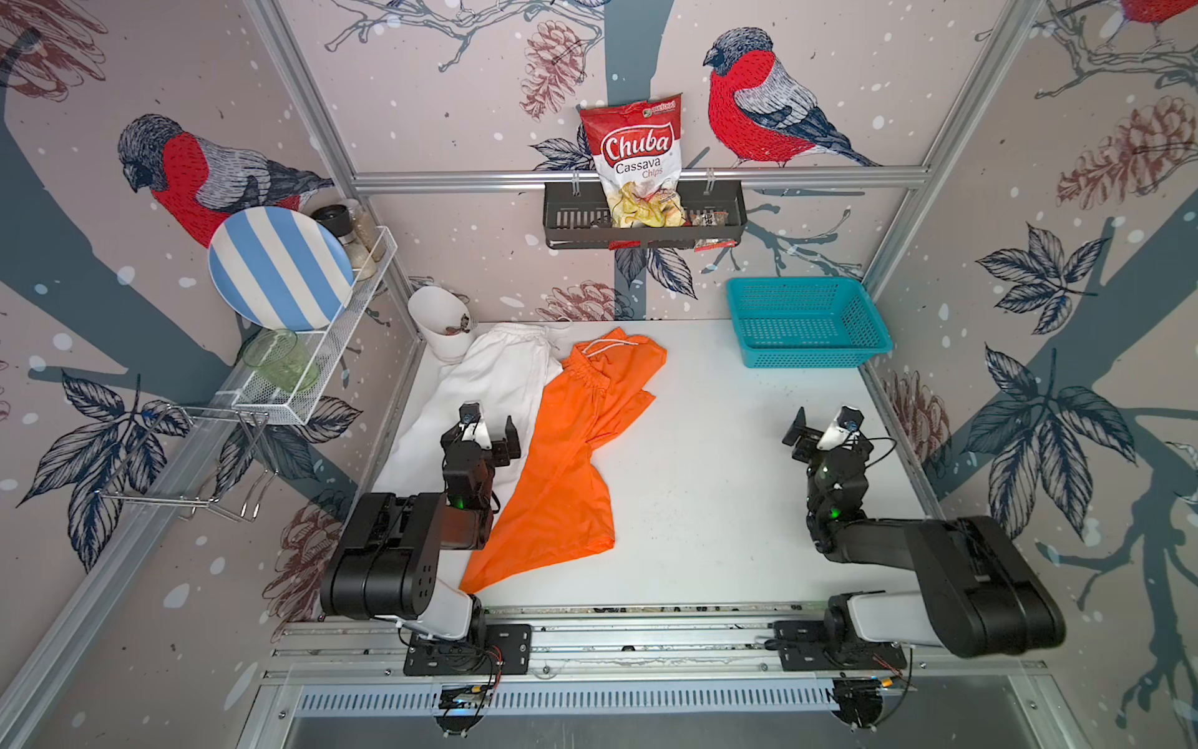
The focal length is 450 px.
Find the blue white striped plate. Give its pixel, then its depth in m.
(279, 268), 0.735 m
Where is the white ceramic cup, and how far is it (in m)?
(445, 321), 1.165 m
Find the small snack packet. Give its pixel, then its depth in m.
(700, 218), 0.924 m
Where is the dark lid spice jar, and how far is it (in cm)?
(339, 218), 80.4 cm
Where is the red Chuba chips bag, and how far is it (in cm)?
(635, 146), 81.0 cm
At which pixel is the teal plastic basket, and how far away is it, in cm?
(780, 323), 123.5 cm
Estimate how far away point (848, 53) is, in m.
0.807
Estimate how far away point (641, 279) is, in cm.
120.5
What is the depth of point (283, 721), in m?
0.700
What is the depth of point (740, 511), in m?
0.910
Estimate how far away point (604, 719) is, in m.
0.693
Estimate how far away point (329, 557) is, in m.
0.895
